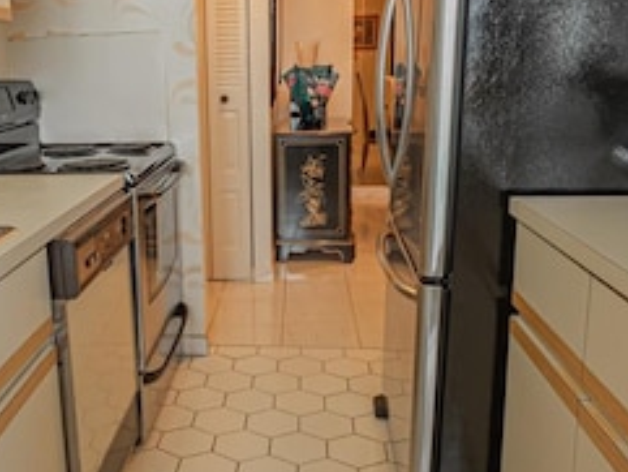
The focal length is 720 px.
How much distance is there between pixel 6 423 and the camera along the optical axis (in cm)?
119

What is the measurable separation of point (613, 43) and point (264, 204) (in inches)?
94.1

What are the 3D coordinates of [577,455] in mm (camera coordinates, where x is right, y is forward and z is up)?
(415, 1315, -360)

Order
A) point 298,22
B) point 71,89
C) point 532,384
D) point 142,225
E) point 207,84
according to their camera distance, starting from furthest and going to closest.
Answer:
1. point 298,22
2. point 207,84
3. point 71,89
4. point 142,225
5. point 532,384

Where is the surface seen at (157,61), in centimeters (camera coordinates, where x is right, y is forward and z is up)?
(-65, 288, 72)

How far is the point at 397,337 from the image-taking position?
6.93 ft

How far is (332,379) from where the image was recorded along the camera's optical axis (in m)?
2.82

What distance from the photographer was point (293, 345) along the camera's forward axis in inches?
123

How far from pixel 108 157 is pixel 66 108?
0.60 metres

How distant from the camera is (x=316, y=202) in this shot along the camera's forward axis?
14.3 feet

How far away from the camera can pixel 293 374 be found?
285 cm

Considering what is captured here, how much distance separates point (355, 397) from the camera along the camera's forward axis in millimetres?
2683

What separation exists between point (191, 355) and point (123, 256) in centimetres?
114

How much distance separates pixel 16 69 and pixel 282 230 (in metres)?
1.95

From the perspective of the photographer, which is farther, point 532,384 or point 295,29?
point 295,29

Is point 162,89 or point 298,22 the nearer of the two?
point 162,89

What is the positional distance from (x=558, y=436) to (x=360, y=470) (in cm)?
94

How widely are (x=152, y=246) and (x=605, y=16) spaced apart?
57.1 inches

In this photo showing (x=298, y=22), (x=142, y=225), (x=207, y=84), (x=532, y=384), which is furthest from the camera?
(x=298, y=22)

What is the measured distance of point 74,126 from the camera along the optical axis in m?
2.93

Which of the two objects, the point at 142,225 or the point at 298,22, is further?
the point at 298,22

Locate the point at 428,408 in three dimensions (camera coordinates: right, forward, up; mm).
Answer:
(251, 1817, -407)

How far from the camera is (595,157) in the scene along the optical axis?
1697mm
